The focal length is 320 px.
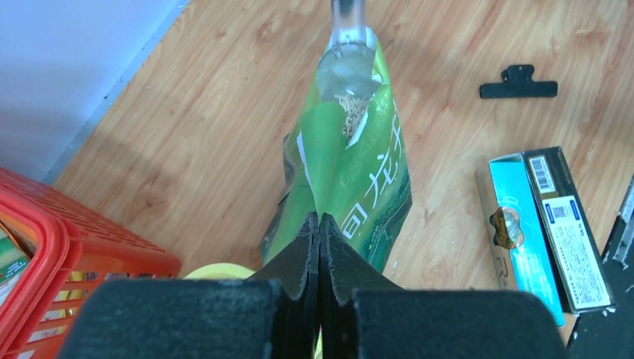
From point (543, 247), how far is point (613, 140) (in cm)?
20.2

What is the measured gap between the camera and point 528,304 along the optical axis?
0.032 meters

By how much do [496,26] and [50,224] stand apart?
577 millimetres

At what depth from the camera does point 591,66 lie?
1.479ft

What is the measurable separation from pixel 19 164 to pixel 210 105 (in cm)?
28.2

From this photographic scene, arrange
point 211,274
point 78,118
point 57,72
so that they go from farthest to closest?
point 78,118 → point 57,72 → point 211,274

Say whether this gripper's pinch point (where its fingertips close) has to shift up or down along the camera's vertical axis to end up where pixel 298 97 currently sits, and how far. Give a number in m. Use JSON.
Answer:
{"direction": "up", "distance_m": 0.144}

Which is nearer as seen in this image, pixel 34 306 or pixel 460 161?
pixel 34 306

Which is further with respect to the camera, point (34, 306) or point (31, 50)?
point (31, 50)

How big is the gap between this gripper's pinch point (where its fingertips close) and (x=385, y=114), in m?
0.099

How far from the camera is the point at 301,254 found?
9.5 centimetres

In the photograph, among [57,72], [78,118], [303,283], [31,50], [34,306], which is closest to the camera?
[303,283]

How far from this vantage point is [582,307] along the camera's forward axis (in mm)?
343

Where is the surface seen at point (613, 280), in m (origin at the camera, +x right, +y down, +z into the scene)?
(0.346, 0.116, 0.380)

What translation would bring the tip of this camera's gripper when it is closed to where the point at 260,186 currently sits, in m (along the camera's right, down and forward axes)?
(-0.085, -0.012, 0.302)

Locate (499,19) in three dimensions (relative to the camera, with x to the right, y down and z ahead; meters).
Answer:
(0.267, -0.247, 0.482)

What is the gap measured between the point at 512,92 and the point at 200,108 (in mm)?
452

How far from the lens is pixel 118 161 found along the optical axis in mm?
481

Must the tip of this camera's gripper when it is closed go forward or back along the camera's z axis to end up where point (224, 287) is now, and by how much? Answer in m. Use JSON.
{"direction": "back", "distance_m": 0.116}

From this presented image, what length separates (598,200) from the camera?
406mm

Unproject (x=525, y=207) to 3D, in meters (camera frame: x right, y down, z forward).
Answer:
(0.232, 0.028, 0.367)

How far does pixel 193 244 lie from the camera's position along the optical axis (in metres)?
0.440

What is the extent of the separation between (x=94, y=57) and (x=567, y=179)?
0.670 m

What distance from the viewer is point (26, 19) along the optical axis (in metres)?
0.393

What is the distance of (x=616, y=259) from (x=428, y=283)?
22.6 cm

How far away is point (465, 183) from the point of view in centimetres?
42.7
